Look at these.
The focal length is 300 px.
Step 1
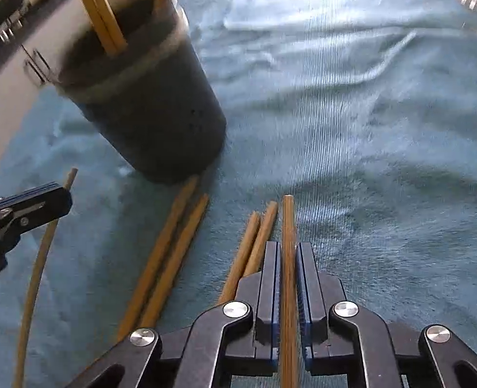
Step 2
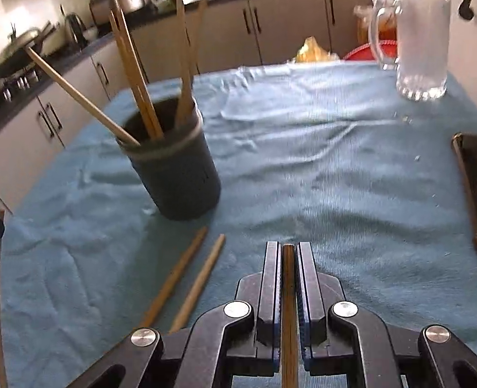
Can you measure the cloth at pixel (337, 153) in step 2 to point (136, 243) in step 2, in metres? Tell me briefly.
About 0.241 m apart.
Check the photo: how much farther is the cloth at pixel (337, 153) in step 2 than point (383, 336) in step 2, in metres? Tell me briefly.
It's 0.260 m deeper.
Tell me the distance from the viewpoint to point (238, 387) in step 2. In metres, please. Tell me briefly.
0.179 m or so.
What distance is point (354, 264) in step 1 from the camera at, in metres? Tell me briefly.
Looks like 0.137 m.
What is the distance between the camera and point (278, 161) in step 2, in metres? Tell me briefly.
Roughly 0.337 m.
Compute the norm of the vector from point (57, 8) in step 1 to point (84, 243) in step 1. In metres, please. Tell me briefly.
Just about 1.231 m.
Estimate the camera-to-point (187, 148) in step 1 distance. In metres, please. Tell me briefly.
Maybe 0.180 m.
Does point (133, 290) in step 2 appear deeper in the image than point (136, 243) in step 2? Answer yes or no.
no
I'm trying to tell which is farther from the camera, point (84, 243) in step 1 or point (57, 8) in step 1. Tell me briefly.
It would be point (57, 8) in step 1.
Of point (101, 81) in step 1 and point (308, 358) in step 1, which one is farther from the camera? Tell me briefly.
Point (101, 81) in step 1 lies farther out.
